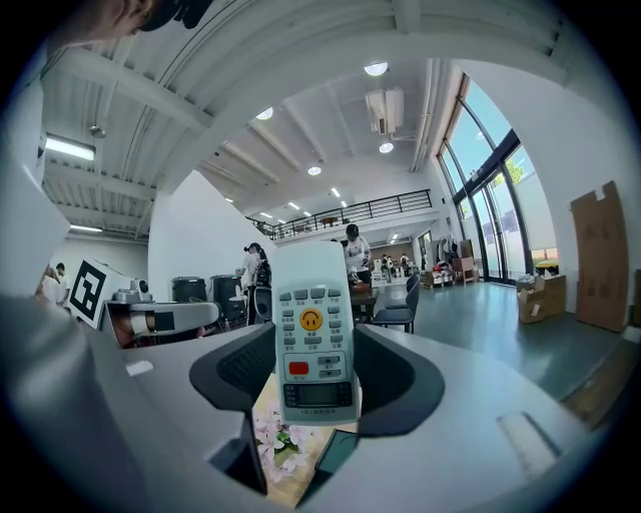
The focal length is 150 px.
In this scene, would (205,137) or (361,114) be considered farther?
(361,114)

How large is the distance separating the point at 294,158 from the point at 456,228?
6.758m

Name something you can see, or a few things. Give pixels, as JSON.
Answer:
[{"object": "remote", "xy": [312, 336]}]

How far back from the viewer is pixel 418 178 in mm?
5136

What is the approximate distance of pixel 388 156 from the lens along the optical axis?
5.606 m

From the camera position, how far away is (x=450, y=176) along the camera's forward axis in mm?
3668

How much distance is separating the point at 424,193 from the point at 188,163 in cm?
689.5

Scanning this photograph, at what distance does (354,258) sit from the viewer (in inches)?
89.87

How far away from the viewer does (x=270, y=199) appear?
7325 millimetres

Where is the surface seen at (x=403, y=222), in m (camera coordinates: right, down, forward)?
(3.165, -1.152, 5.256)

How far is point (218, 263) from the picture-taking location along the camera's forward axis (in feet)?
10.153

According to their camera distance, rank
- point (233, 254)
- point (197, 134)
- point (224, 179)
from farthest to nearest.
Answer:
point (224, 179)
point (233, 254)
point (197, 134)

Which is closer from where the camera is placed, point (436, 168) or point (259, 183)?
point (436, 168)

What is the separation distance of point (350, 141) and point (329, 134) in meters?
0.864

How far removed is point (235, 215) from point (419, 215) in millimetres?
6204

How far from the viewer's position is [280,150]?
212.71 inches

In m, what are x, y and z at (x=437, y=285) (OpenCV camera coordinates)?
(3.445, 0.926, 3.743)

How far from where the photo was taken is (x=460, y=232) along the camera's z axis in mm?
3671
